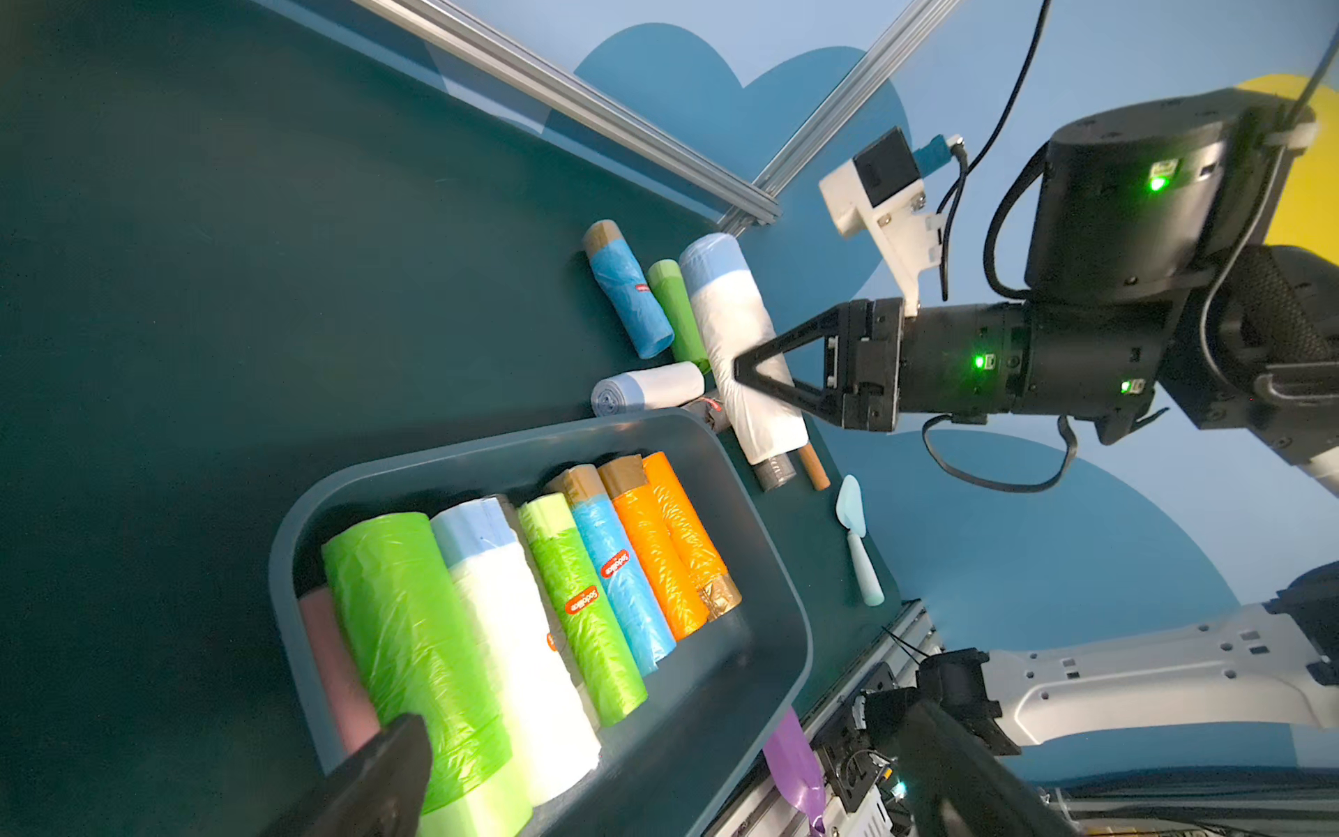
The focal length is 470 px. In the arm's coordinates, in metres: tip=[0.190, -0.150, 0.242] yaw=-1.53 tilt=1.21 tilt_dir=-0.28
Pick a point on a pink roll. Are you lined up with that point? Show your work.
Pink roll: at (346, 695)
Spot straight below the gripper: (375, 778)
Error right in the image ≈ -0.032 m
Error up in the image ≈ 0.025 m
Image right, in the arm's axes = (cos(yaw), sin(yaw)) = (cos(-1.53), sin(-1.53)) = (0.041, -0.999)
Image up, in the arm's axes = (-sin(yaw), cos(yaw)) = (0.999, 0.041)
Move = error right × image right + error up × image up = -0.032 × (0.041, -0.999) + 0.025 × (0.999, 0.041) = (0.024, 0.033) m
New position = tip + move = (0.190, -0.150) + (0.024, 0.033) = (0.214, -0.117) m
Distance to move = √(0.024² + 0.033²) = 0.041 m
Lined up (within 0.02 m)? 0.041 ≥ 0.02, so no
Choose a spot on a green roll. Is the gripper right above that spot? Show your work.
Green roll: at (602, 652)
Spot straight below the gripper: (375, 778)
Error right in the image ≈ 0.101 m
Error up in the image ≈ 0.063 m
Image right, in the arm's axes = (cos(yaw), sin(yaw)) = (cos(-1.53), sin(-1.53)) = (0.041, -0.999)
Image up, in the arm's axes = (-sin(yaw), cos(yaw)) = (0.999, 0.041)
Move = error right × image right + error up × image up = 0.101 × (0.041, -0.999) + 0.063 × (0.999, 0.041) = (0.067, -0.098) m
New position = tip + move = (0.190, -0.150) + (0.067, -0.098) = (0.257, -0.248) m
Distance to move = √(0.067² + (-0.098)²) = 0.119 m
Lined up (within 0.02 m)? 0.119 ≥ 0.02, so no
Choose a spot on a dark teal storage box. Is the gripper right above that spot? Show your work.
Dark teal storage box: at (681, 751)
Spot straight below the gripper: (375, 778)
Error right in the image ≈ 0.192 m
Error up in the image ≈ 0.019 m
Image right, in the arm's axes = (cos(yaw), sin(yaw)) = (cos(-1.53), sin(-1.53)) = (0.041, -0.999)
Image up, in the arm's axes = (-sin(yaw), cos(yaw)) = (0.999, 0.041)
Move = error right × image right + error up × image up = 0.192 × (0.041, -0.999) + 0.019 × (0.999, 0.041) = (0.027, -0.191) m
New position = tip + move = (0.190, -0.150) + (0.027, -0.191) = (0.217, -0.341) m
Distance to move = √(0.027² + (-0.191)²) = 0.193 m
Lined up (within 0.02 m)? 0.193 ≥ 0.02, so no
